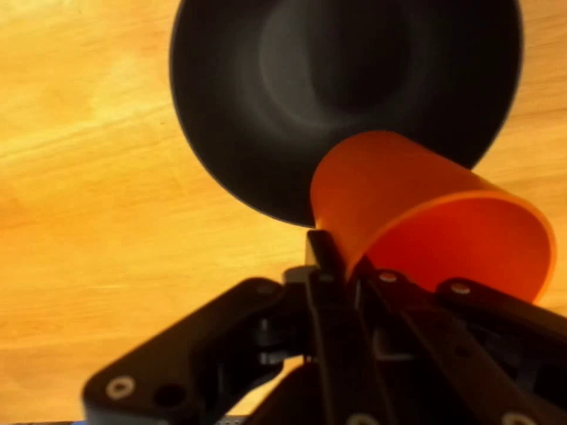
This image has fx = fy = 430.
**Question:** Say the depth of point [169, 164]. (in centimetres)
**Answer:** 33.8

**Question:** Tell me how far into the scene the cup located at [407, 189] sits, measured from the camera. (in centimetres)
**Answer:** 14.9

**Question:** Tell which is farther away: the bowl located at [289, 106] or point [419, 200].
**Answer:** bowl located at [289, 106]

**Question:** Point [342, 349] to the cup located at [407, 189], how far? (in centimetres)
**Answer:** 7.5

